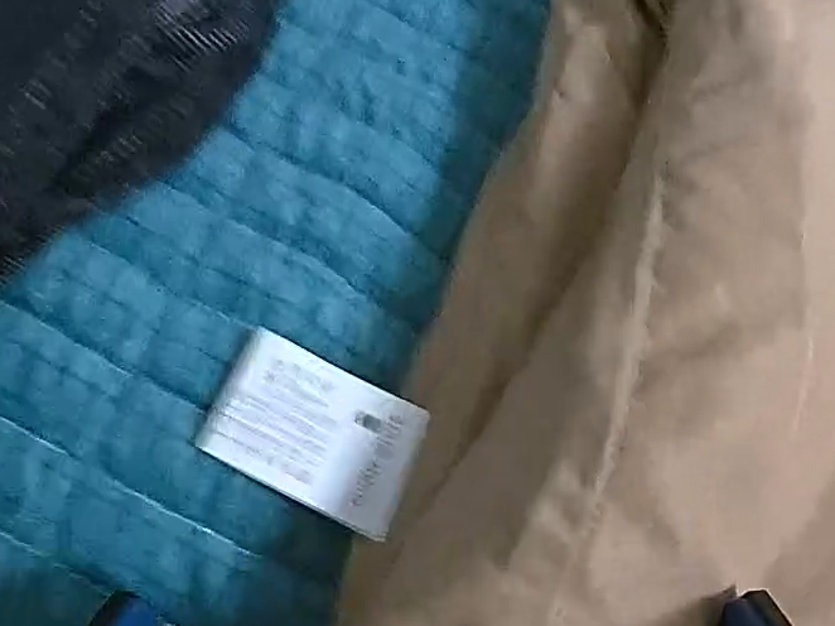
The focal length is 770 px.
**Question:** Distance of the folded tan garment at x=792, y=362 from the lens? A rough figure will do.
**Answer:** Estimated at 12 centimeters.

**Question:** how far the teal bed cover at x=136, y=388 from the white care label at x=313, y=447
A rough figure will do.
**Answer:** Just about 3 centimeters.

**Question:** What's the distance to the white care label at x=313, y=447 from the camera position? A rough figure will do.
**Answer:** Its depth is about 14 centimeters.

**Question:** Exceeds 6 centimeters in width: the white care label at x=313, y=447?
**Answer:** no

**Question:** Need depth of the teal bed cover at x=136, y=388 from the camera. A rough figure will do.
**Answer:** Depth: 13 centimeters.

